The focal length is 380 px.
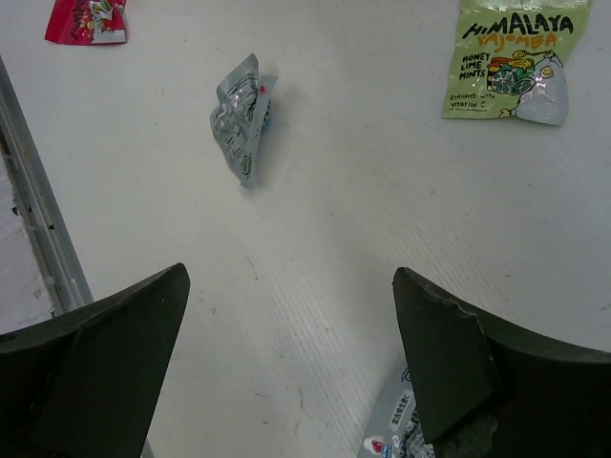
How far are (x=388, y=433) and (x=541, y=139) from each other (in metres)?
0.244

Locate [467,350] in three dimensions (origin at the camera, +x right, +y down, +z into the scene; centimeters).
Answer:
(3.7, 2.6, 8.4)

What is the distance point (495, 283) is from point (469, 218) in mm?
52

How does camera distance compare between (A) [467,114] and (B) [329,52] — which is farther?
(B) [329,52]

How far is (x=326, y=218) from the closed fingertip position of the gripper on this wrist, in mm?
163

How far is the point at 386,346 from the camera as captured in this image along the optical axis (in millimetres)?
283

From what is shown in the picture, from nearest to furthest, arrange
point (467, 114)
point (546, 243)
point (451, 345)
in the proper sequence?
point (451, 345)
point (546, 243)
point (467, 114)

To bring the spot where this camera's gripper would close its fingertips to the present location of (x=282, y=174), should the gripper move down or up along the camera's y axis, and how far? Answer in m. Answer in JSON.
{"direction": "up", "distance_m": 0.069}

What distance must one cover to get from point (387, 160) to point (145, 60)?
26.9 centimetres

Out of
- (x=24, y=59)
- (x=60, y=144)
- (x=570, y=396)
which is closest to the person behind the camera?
(x=570, y=396)

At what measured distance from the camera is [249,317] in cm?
31.2

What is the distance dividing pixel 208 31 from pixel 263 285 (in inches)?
10.00

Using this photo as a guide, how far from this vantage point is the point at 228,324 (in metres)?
0.316

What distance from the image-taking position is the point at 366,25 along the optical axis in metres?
0.323

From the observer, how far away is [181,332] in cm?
32.5

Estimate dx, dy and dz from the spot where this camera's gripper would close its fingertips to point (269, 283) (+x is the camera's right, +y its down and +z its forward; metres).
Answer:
(-0.024, 0.024, 0.163)

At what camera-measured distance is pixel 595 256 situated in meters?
0.257

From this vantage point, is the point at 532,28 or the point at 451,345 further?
the point at 532,28

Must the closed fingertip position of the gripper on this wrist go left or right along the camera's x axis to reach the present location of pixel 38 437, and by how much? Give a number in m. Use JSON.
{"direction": "left", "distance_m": 0.044}

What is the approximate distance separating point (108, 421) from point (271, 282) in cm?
22.1

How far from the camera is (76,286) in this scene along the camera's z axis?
0.362 m

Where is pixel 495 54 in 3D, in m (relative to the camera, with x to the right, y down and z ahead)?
(0.145, -0.138, 0.283)

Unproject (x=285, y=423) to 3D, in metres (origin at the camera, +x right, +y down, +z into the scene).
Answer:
(-0.016, 0.148, 0.293)

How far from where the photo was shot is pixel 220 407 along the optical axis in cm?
30.7

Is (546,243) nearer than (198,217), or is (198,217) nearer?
(546,243)

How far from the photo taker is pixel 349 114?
31.6 cm

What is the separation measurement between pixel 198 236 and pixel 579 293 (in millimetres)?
300
